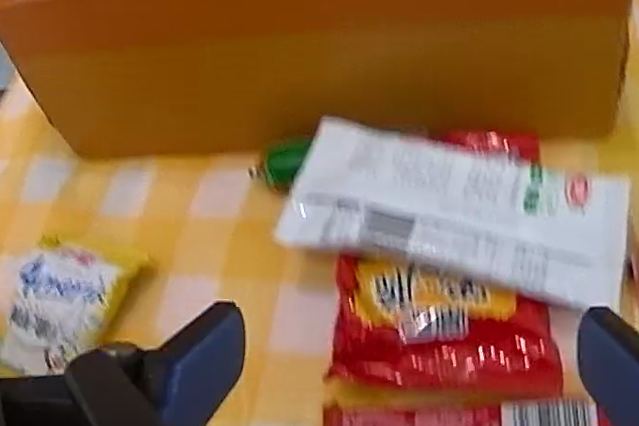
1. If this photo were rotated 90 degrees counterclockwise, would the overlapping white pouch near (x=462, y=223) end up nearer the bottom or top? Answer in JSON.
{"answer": "top"}
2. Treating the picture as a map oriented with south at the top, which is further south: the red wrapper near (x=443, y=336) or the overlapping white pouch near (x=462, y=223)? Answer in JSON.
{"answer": "the overlapping white pouch"}
